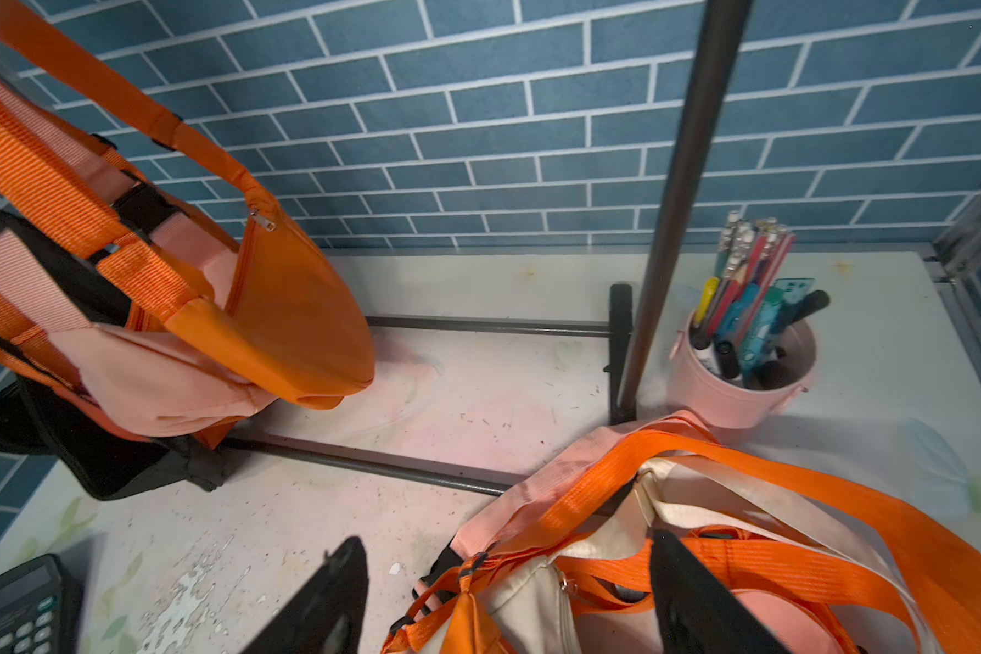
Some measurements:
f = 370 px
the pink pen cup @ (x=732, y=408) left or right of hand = Right
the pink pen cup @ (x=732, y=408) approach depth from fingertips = 7.5 inches
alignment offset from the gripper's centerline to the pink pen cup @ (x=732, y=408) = 7.6 inches to the right and 3.9 inches down
